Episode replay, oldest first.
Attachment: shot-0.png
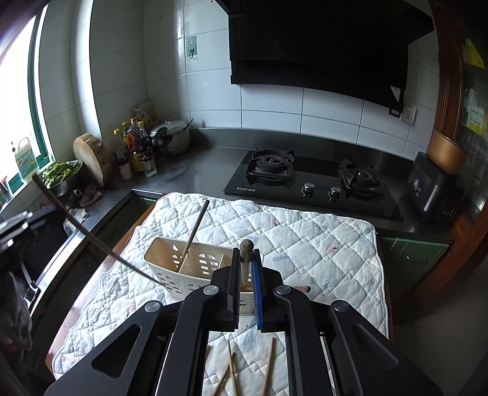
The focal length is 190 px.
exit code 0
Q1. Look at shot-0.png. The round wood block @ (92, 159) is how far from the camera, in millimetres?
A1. 640mm.

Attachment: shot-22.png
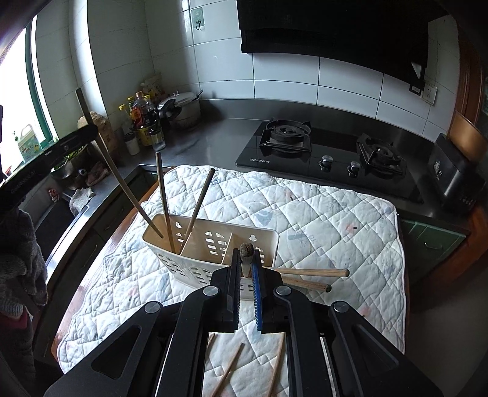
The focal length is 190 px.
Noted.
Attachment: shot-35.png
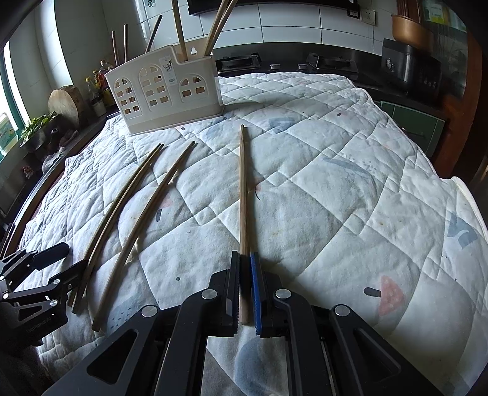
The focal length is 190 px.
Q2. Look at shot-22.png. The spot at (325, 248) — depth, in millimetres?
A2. 381mm.

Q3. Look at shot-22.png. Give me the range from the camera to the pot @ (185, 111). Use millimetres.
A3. 854mm.

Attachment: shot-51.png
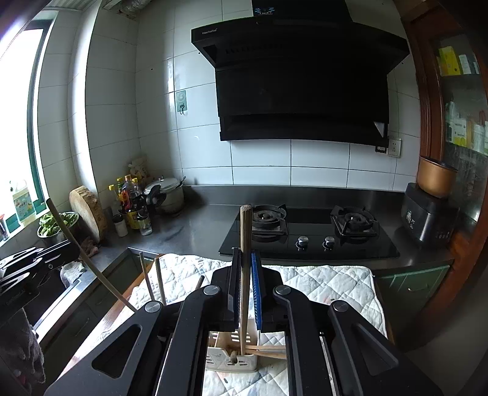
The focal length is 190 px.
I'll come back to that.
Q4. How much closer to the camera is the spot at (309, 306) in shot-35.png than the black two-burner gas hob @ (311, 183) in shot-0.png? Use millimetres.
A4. 628mm.

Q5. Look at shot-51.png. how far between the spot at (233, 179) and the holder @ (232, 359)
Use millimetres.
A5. 954mm.

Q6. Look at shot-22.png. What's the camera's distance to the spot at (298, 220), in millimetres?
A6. 438mm.

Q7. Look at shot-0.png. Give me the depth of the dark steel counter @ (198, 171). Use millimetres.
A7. 866mm.

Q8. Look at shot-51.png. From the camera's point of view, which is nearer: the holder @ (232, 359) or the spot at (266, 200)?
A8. The holder @ (232, 359).

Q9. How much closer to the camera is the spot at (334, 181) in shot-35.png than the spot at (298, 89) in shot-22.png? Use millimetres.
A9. 615mm.

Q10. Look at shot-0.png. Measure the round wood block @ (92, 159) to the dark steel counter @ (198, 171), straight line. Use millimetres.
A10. 543mm.

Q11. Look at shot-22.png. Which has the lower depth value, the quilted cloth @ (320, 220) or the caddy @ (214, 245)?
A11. The caddy.

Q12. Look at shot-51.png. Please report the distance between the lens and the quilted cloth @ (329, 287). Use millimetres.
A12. 473mm.

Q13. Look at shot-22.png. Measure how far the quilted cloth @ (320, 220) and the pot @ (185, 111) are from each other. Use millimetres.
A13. 837mm.

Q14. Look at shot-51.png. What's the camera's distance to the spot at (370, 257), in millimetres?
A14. 583mm.

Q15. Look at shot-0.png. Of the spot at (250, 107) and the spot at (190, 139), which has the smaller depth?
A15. The spot at (250, 107).

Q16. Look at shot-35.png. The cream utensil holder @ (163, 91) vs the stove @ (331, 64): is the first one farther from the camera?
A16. No.

